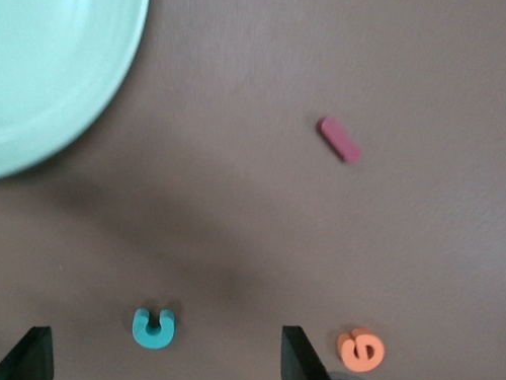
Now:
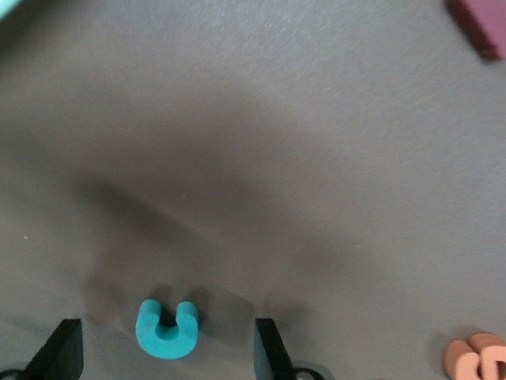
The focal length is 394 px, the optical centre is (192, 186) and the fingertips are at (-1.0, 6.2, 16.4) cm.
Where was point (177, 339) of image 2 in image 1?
[160, 335]
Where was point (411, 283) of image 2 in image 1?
[312, 295]
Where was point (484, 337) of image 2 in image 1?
[359, 331]
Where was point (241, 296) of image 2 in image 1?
[202, 304]
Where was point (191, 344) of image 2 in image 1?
[169, 337]
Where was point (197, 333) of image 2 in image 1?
[173, 330]
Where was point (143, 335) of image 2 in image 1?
[137, 332]
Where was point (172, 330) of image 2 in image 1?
[156, 329]
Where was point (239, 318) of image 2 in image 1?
[202, 319]
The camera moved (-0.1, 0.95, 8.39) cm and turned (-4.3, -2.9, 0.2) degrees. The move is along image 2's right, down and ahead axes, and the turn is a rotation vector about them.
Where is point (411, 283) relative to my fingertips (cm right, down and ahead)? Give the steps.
Match in image 1: (312, 295)
Lens distortion: small
Without the rotation = (312, 295) rotated by (4.3, 2.9, -0.2) degrees = (332, 265)
Parallax in x = 332 - 411 = -79 px
Pixels from centre = 332 - 192 = 140 px
Depth = (focal length * move right - pixels from centre * move ahead) / parallax = (394 * (-0.1) - 140 * 8.39) / (-79) = (-39.4 - 1174.6) / (-79) = -1214 / (-79) = 15.4 cm
Right of the camera = (x - centre x) * depth / focal length = (411 - 192) * 15.4 / 394 = 8.6 cm
Down from the camera = (y - centre y) * depth / focal length = (283 - 186) * 15.4 / 394 = 3.8 cm
Offset = (right, down, depth) - fingertips = (8.6, 3.8, 15.4) - (-1.0, 6.2, 16.4) = (9.6, -2.4, -1.0) cm
Between the fingers? no
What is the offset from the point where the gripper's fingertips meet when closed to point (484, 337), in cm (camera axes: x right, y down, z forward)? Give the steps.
Match in image 1: (359, 331)
Lens distortion: small
Without the rotation = (359, 331) rotated by (4.3, 2.9, -0.2) degrees = (379, 301)
Parallax in x = 379 - 484 = -105 px
Pixels from centre = 379 - 192 = 187 px
Depth = (focal length * move right - pixels from centre * move ahead) / parallax = (394 * (-0.1) - 187 * 8.39) / (-105) = (-39.4 - 1568.93) / (-105) = -1608.33 / (-105) = 15.3 cm
Right of the camera: about 11.5 cm
Down from the camera: about 5.9 cm
Offset = (right, down, depth) - fingertips = (11.5, 5.9, 15.3) - (-1.0, 6.2, 16.4) = (12.5, -0.3, -1.1) cm
Between the fingers? no
